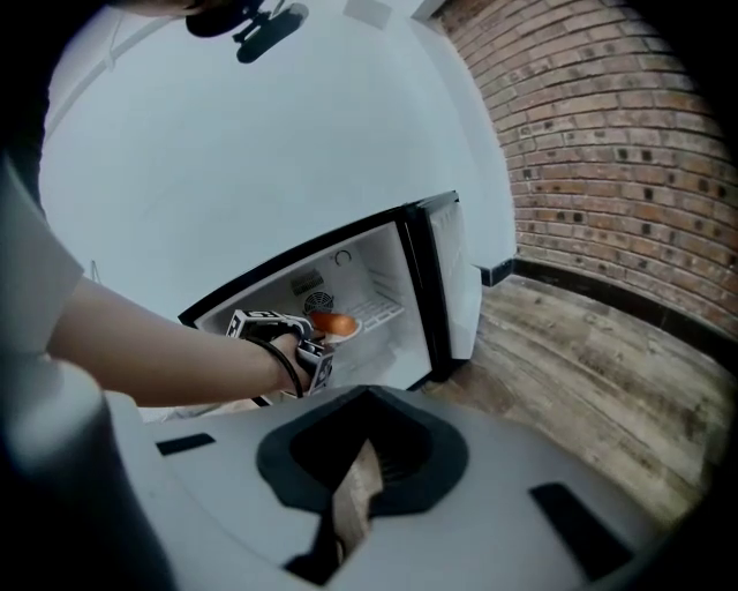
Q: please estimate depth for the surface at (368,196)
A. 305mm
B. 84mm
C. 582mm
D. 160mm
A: C
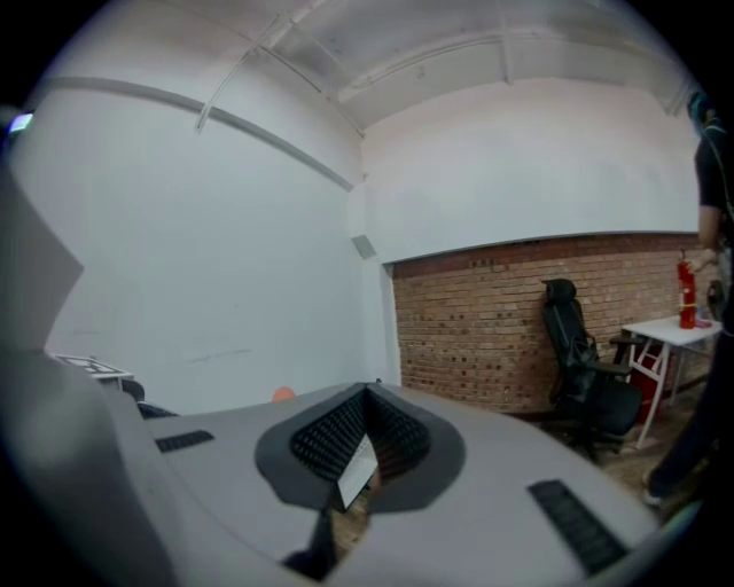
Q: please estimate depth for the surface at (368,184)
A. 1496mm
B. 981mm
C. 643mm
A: A
